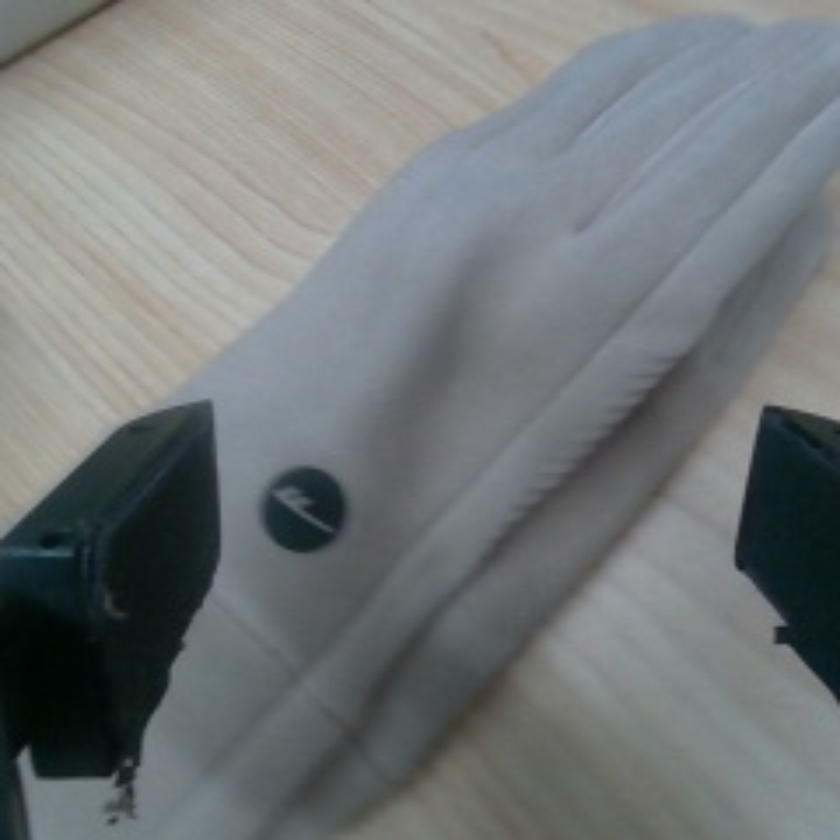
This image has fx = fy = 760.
Q: What's the grasp width for the round black logo?
A: 1.4 centimetres
Q: Let me check the distance from the cloth @ (481, 383) to the round black logo @ (306, 498).
A: 4.1 centimetres
